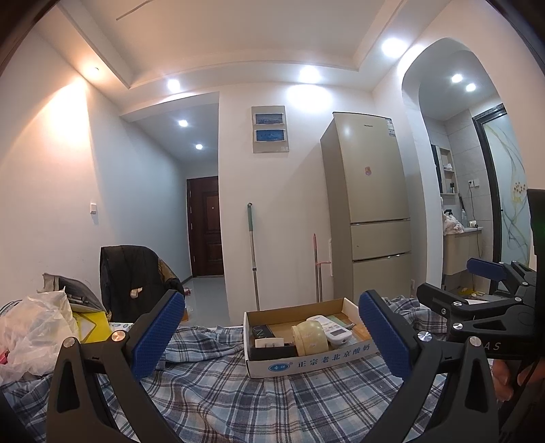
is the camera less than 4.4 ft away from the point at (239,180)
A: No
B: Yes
A
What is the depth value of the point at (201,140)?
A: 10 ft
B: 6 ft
A
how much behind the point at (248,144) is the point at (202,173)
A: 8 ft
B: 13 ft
A
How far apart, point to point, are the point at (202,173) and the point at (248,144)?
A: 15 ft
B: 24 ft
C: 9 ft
C
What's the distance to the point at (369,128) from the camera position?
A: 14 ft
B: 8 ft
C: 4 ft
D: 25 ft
C
